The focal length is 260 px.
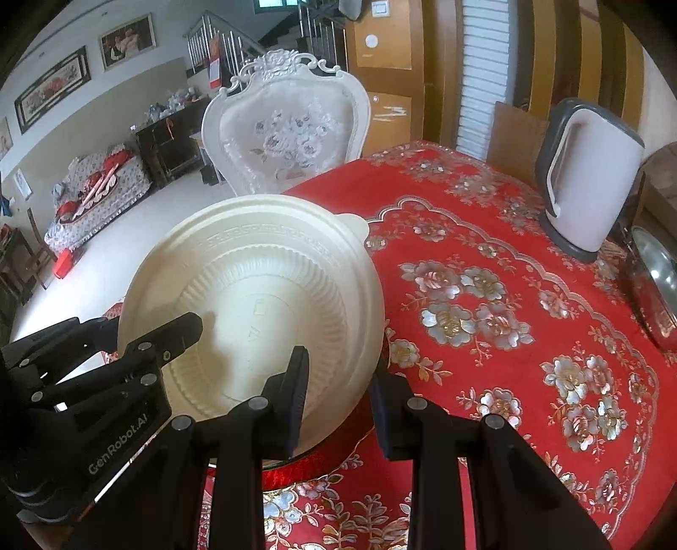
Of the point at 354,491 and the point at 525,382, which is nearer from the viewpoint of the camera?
the point at 354,491

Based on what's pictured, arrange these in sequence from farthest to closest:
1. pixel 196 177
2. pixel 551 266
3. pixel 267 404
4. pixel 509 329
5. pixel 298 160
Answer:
1. pixel 196 177
2. pixel 298 160
3. pixel 551 266
4. pixel 509 329
5. pixel 267 404

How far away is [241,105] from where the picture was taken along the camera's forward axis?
0.545 meters

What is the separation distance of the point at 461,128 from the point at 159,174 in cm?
301.5

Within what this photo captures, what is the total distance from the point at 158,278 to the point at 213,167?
251.4cm

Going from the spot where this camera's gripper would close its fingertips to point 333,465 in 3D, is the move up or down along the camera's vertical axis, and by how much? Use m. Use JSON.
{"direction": "down", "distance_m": 0.074}

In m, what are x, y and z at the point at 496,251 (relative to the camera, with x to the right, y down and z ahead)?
(0.219, -0.048, 0.305)

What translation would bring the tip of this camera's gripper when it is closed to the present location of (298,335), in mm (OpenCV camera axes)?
(-23, -8, 22)

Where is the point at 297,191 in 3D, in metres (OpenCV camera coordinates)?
(-0.068, -0.170, 0.437)

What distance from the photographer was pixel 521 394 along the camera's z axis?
0.611ft

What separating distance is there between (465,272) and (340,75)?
64.1 cm

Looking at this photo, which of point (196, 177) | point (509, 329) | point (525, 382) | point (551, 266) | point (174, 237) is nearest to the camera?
point (174, 237)

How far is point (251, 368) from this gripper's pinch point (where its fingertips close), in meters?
0.056

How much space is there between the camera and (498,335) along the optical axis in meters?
0.230

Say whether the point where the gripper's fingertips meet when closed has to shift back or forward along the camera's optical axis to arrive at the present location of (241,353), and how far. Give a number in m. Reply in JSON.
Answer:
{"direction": "forward", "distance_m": 0.022}

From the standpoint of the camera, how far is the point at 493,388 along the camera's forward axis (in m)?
0.196

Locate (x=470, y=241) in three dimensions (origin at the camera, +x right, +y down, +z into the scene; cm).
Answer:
(18.5, -6.3, 32.1)

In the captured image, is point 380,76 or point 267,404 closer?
point 267,404

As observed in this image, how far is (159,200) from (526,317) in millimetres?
2998

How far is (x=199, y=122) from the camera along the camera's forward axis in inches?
90.05

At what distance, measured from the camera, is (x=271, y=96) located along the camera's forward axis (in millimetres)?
556

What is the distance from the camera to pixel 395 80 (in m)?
0.769

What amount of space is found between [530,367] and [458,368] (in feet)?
0.279

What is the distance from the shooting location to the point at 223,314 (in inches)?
6.27

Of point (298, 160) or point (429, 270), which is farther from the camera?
point (298, 160)

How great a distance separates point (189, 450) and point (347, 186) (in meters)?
0.441

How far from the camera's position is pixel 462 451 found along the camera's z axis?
0.063 metres
